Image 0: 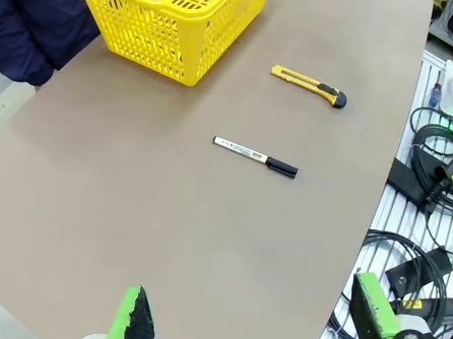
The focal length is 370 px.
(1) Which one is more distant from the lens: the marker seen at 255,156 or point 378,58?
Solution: point 378,58
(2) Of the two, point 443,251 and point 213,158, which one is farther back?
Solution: point 443,251
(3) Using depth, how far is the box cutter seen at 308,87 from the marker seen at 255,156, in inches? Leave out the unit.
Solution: 7.0
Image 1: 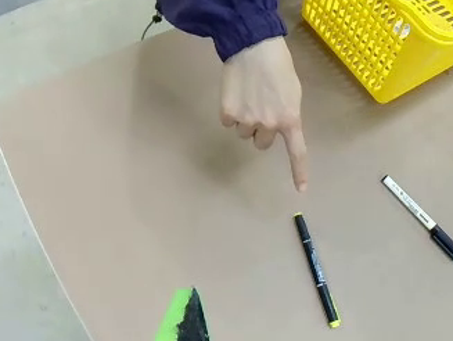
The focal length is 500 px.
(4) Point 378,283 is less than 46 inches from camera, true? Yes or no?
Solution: Yes.
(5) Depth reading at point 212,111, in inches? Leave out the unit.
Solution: 24.2
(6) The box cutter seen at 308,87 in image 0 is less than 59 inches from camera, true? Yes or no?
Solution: Yes.
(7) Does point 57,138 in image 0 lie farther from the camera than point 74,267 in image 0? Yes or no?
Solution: Yes.
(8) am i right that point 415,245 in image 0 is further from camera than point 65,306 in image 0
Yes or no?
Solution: Yes.
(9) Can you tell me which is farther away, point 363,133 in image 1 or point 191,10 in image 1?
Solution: point 363,133 in image 1
